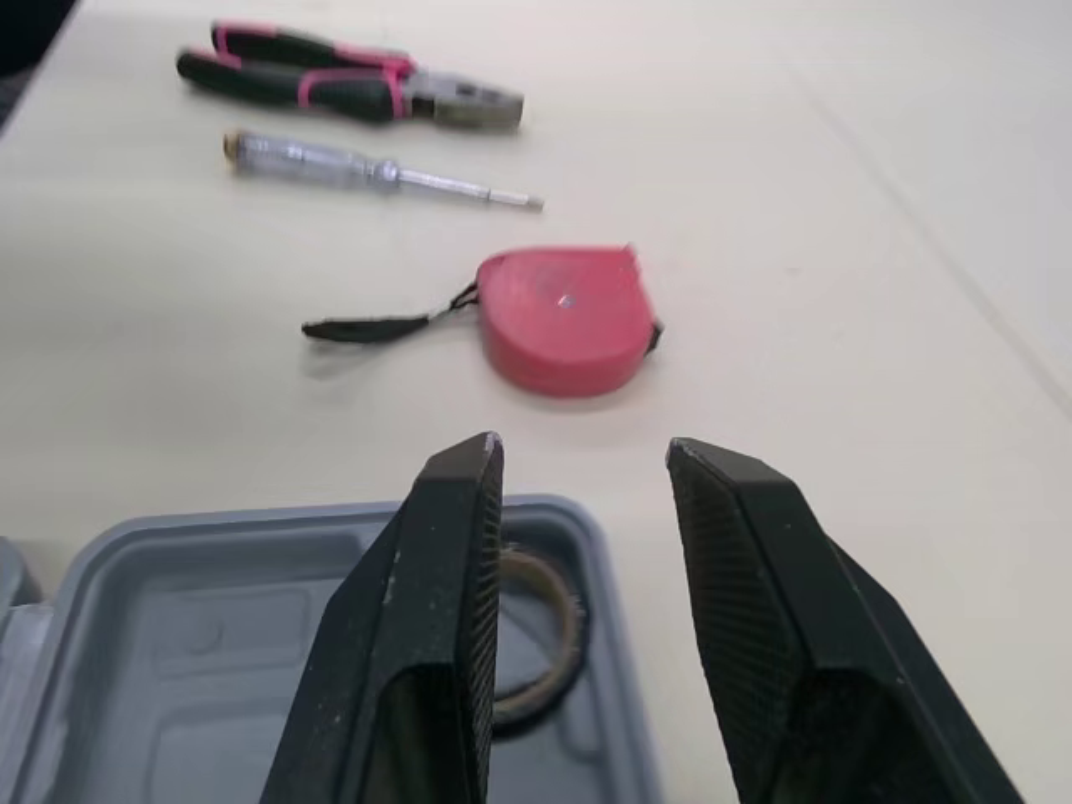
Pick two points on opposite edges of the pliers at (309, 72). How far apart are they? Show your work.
Physical size: about 16.2 cm
Endpoints: (184, 50), (521, 111)
Size in pixels = sqrt((521 - 184)^2 + (111 - 50)^2) = 342 px
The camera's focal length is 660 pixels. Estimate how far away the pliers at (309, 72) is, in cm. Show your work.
Distance from the camera = focal length * physical size / size in pixels = 660 * 16.2 / 342 = 31.3 cm
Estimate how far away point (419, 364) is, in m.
0.218
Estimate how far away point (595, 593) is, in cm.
15.9
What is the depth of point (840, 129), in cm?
36.6
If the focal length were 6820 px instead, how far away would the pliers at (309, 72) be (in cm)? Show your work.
Distance from the camera = focal length * physical size / size in pixels = 6820 * 16.2 / 342 = 323.1 cm
